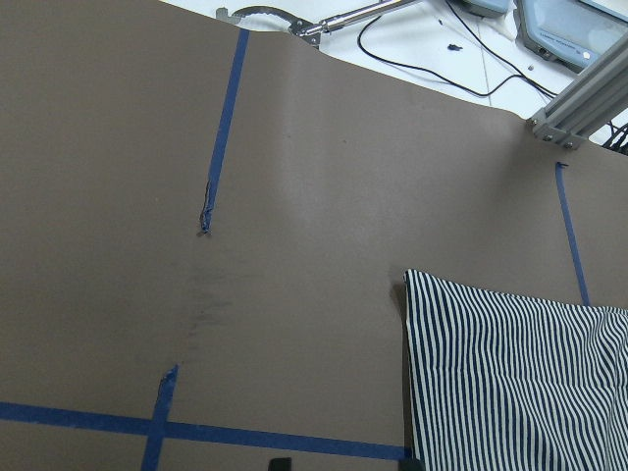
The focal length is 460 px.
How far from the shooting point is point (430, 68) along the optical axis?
0.743 meters

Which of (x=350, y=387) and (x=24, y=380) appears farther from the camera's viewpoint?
(x=350, y=387)

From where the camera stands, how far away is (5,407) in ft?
0.923

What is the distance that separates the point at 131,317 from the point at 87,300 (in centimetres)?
3.3

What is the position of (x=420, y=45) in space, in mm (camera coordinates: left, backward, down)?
(-177, -761, -321)

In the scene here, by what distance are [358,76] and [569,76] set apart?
569 mm

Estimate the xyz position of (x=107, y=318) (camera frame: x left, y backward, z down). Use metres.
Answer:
(0.146, -0.323, 0.057)

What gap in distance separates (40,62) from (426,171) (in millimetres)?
377

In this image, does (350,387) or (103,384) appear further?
(350,387)

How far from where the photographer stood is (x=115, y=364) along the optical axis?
311 mm

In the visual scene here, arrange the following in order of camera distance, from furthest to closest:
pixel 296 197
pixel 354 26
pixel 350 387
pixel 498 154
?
1. pixel 354 26
2. pixel 498 154
3. pixel 296 197
4. pixel 350 387

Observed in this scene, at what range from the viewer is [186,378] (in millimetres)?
322

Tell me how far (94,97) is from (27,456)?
28.4cm

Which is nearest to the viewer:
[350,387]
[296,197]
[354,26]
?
[350,387]

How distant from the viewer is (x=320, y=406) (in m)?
0.343

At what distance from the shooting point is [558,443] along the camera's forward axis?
38.7cm

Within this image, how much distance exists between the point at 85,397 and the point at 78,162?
0.602 ft

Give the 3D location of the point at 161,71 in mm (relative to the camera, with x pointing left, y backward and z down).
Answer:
(145, -432, -158)

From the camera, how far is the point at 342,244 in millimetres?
412

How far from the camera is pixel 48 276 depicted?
322mm

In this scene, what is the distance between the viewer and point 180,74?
0.437 metres

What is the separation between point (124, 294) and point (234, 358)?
9.3cm

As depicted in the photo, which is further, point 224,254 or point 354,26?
point 354,26
